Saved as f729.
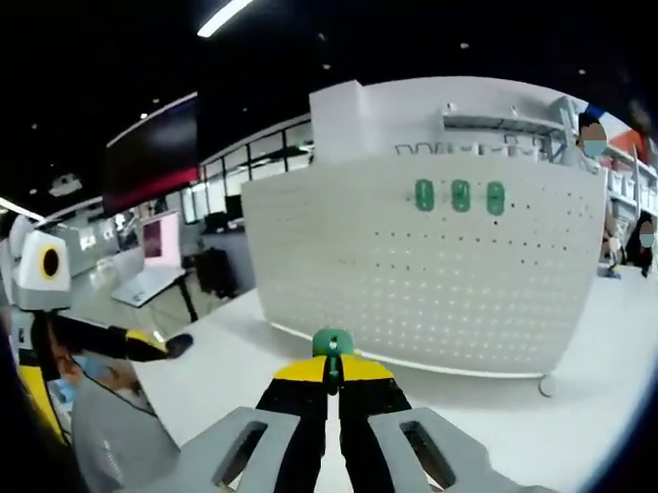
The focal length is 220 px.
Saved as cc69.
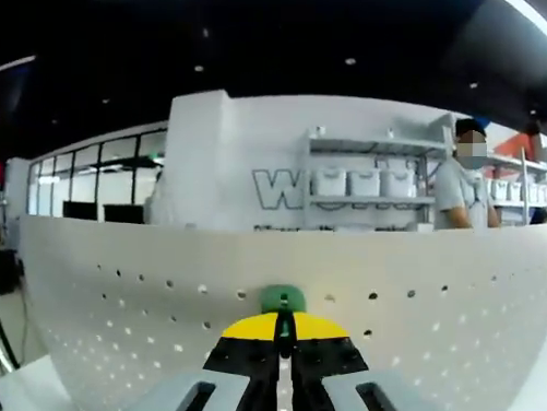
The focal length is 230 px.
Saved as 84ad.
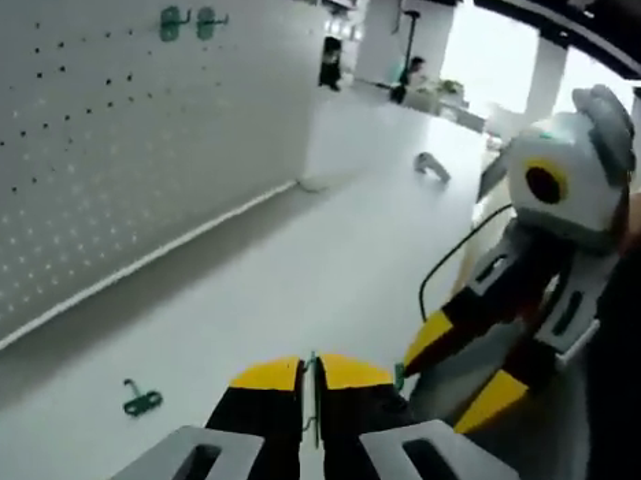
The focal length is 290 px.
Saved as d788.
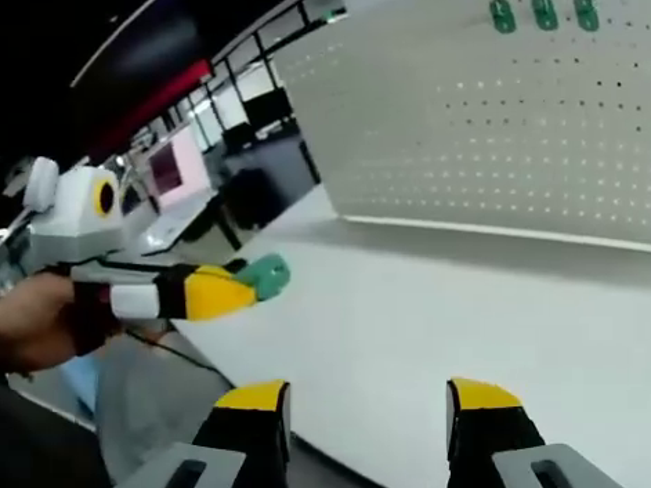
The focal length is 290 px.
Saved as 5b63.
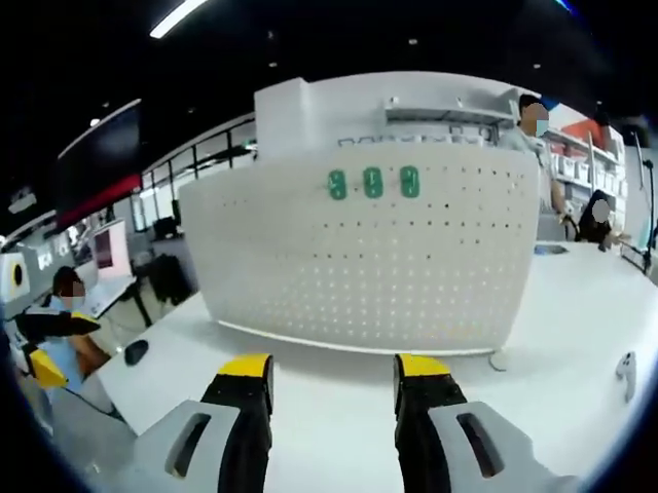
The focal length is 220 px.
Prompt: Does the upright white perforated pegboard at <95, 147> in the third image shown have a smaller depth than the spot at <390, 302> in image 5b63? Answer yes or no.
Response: yes

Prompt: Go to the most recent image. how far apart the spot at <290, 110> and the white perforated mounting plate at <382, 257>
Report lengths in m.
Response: 2.808 metres

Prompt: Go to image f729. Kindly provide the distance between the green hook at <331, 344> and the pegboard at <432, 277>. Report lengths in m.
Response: 0.237 metres

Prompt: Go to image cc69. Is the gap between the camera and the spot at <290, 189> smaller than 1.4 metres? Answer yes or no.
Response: no

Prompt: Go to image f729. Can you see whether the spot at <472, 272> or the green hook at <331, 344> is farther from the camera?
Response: the spot at <472, 272>

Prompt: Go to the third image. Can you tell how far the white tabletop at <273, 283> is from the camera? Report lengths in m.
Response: 0.389 metres

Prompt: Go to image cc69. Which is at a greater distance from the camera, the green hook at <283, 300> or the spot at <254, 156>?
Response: the spot at <254, 156>

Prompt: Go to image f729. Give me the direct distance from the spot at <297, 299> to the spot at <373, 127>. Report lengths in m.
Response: 2.751 metres

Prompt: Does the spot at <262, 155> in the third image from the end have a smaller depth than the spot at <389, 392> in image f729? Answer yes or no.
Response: no

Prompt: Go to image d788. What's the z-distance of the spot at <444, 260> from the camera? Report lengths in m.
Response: 0.401 metres

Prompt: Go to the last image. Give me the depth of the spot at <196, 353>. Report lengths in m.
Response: 0.401 metres

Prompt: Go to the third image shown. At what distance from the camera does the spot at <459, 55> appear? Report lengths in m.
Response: 3.943 metres

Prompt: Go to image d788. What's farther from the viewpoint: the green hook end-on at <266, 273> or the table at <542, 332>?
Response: the table

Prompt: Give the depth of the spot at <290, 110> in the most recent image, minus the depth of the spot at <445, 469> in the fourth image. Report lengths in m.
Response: 2.148 metres

